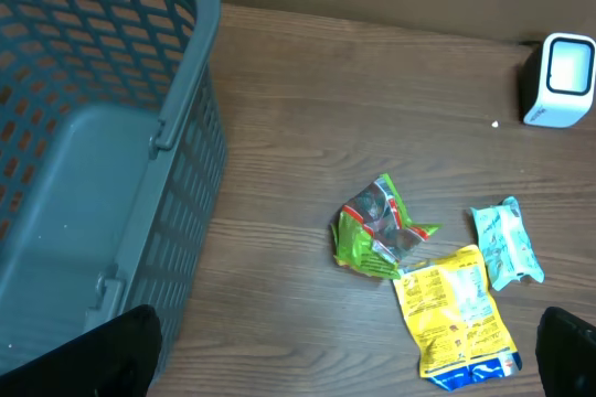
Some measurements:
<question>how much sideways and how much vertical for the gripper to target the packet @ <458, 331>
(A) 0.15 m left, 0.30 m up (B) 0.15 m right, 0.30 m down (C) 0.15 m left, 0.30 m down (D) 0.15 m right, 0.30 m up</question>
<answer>(B)</answer>
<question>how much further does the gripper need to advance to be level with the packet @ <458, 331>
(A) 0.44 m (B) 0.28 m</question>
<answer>(B)</answer>
